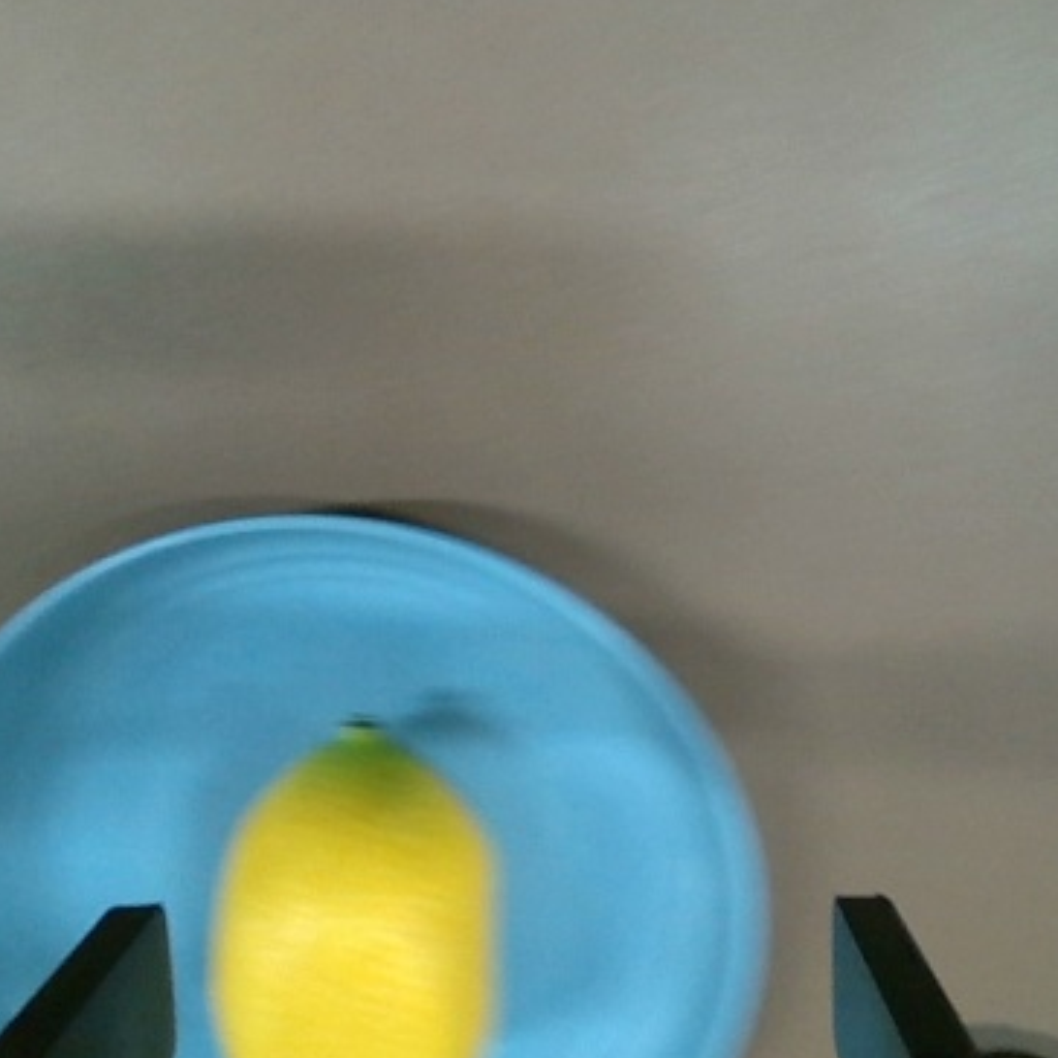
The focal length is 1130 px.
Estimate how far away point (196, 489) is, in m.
0.264
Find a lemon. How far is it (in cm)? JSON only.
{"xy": [356, 893], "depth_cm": 22.5}
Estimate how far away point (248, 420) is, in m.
0.260
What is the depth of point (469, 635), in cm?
25.8
